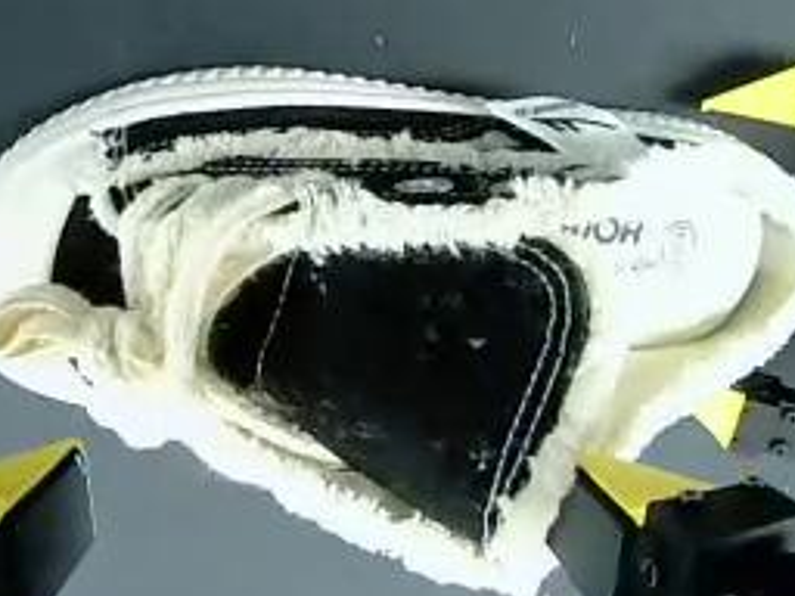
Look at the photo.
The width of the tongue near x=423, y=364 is 0.054 m.
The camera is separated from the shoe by 0.112 m.
